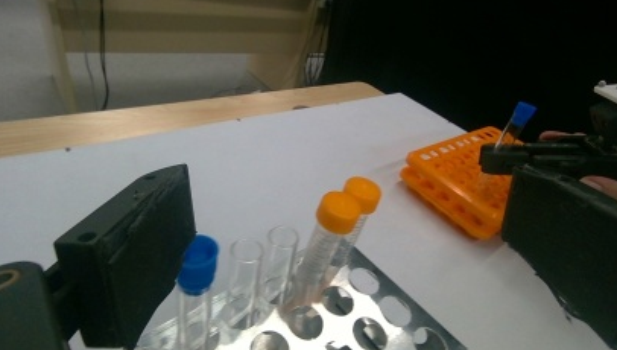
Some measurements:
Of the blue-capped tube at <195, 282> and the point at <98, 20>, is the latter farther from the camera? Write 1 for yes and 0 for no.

1

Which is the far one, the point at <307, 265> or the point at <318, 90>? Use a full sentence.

Between the point at <307, 265> and the point at <318, 90>, the object deeper in the scene is the point at <318, 90>.

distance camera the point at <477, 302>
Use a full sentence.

Measured from the camera, the point at <477, 302> is 30.1 centimetres away.

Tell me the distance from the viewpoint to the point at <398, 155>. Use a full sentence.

The camera is separated from the point at <398, 155> by 48.3 centimetres.

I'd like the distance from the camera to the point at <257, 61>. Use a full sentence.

Along the camera's viewing axis, the point at <257, 61> is 223.5 centimetres out.

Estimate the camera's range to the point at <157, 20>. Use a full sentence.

Looking through the camera, the point at <157, 20> is about 139.7 centimetres away.

